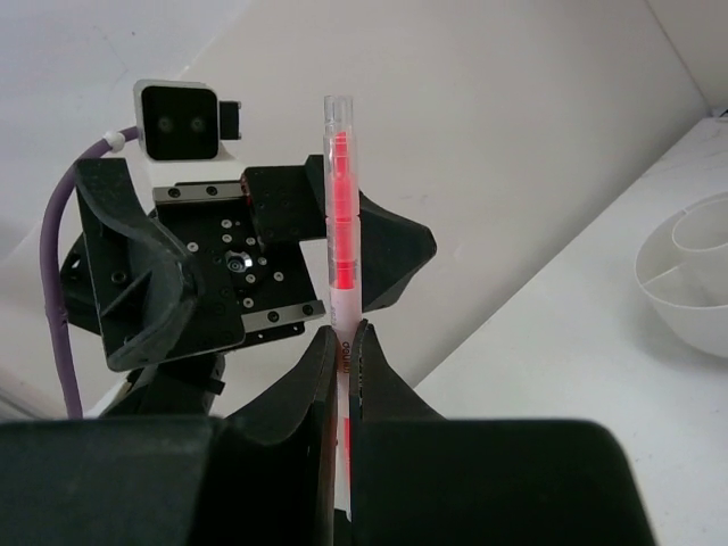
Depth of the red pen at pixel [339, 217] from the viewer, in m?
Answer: 0.130
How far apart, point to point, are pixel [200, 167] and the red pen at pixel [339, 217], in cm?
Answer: 16.3
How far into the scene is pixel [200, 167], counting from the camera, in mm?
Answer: 259
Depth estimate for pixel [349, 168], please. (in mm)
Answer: 125
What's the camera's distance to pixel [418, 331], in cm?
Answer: 72.8
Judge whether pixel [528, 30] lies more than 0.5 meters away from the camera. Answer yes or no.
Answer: Yes
